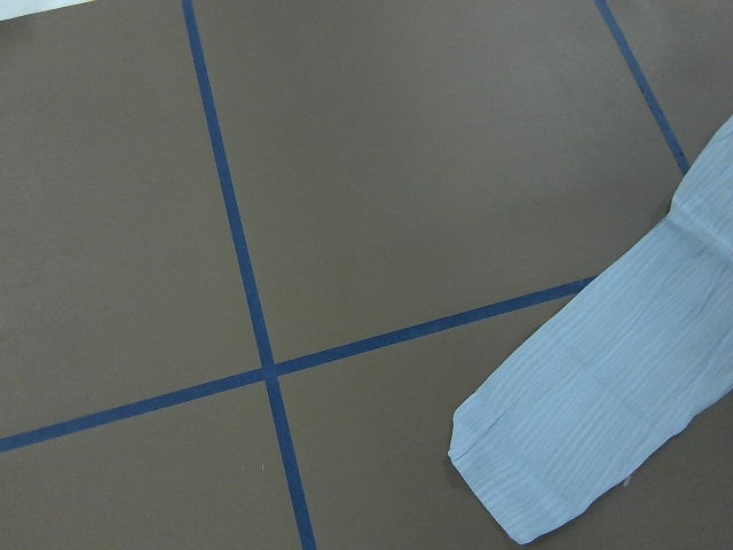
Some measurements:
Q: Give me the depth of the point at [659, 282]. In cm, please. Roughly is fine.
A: Around 45cm.
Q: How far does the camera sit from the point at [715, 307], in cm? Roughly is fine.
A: Around 45cm.
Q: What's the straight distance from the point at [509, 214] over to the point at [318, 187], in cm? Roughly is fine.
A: Around 17cm.
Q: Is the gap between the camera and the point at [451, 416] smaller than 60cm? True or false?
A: True.
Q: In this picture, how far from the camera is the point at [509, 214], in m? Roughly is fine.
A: Around 0.47m.
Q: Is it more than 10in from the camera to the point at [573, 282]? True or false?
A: True.
